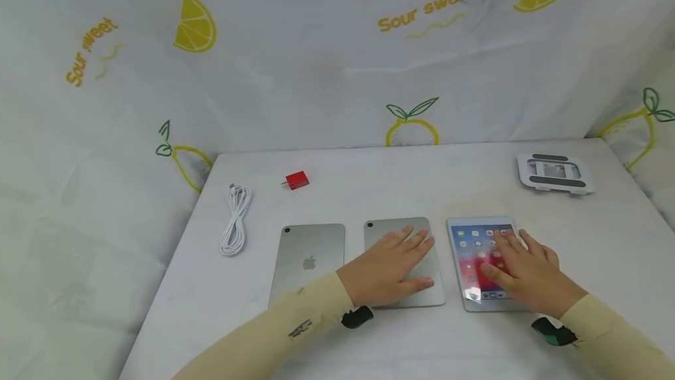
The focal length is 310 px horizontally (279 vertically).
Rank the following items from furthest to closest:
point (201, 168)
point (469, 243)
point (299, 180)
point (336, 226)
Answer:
point (201, 168), point (299, 180), point (336, 226), point (469, 243)

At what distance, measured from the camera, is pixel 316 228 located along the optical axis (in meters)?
0.659

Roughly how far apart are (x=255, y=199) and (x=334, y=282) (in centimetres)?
36.8

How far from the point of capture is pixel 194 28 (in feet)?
1.742

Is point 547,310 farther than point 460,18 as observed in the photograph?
No

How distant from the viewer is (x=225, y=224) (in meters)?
0.690

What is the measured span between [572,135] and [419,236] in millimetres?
535

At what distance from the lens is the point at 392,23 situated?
50.8 cm

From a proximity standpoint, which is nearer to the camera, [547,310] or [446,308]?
[547,310]

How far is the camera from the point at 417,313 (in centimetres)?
52.0

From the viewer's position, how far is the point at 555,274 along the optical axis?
43.5cm

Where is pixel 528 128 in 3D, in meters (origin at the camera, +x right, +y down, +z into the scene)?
(0.461, -0.164, 0.712)

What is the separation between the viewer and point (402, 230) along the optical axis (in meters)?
0.519

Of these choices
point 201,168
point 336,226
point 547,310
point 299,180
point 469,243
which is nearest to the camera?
point 547,310

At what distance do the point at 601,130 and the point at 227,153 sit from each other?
91.8cm

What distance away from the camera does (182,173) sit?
740 mm

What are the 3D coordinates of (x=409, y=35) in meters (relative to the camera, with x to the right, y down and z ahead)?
(0.126, -0.299, 0.524)

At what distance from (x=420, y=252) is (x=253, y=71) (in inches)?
20.05

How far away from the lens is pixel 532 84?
615mm

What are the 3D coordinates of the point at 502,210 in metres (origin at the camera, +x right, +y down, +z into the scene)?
(0.341, 0.048, 0.617)

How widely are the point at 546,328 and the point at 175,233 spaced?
712 millimetres

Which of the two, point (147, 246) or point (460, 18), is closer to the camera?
point (460, 18)

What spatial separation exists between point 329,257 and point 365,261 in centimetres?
17.9
